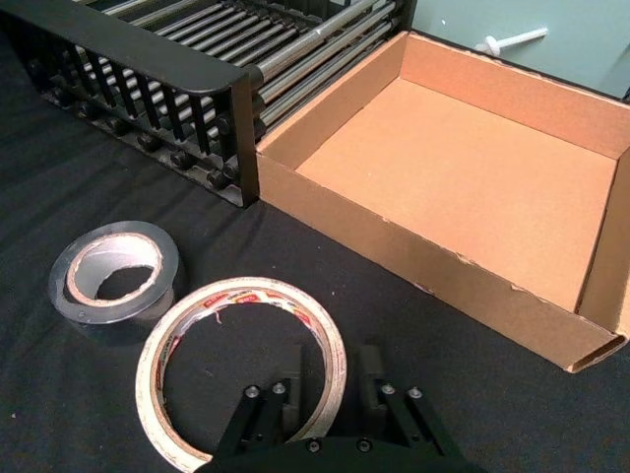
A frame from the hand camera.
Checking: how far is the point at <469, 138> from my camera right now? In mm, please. 301 millimetres.
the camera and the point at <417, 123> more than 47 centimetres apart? No.
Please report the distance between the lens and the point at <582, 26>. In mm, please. 346 millimetres.
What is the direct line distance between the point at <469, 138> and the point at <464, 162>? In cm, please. 3.0 centimetres.
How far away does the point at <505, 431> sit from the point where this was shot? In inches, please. 6.7 inches.
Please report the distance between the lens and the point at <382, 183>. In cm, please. 26.4 centimetres.
